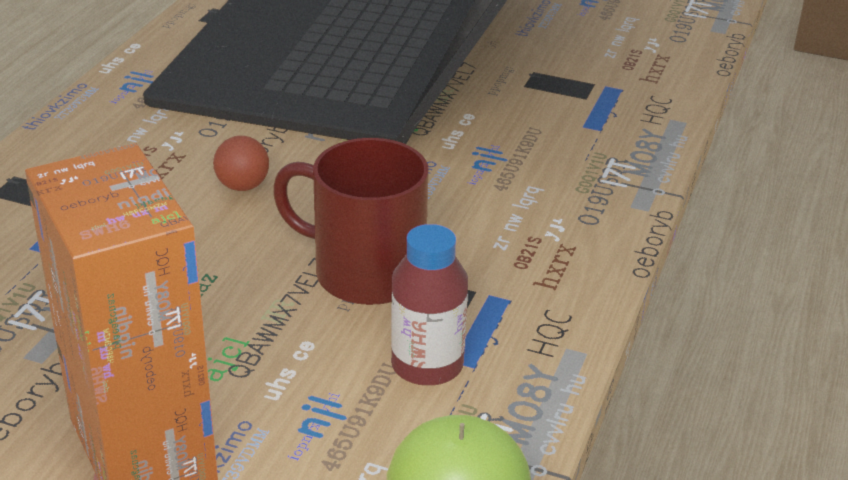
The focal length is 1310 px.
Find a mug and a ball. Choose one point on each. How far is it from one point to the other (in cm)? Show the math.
Mug: at (359, 224), depth ≈ 86.9 cm
Ball: at (241, 163), depth ≈ 99.0 cm
Offset in the image plane ≈ 10.6 cm
Depth offset = 99.0 - 86.9 = 12.1 cm
Total distance = √(offset in the image plane² + depth offset²) = √(10.6² + 12.1²) = 16.1 cm
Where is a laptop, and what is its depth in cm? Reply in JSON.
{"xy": [324, 64], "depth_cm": 116.4}
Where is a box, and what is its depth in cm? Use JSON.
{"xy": [126, 315], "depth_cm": 67.3}
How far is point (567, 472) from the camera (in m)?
0.783
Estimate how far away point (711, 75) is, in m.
1.190
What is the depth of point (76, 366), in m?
0.725
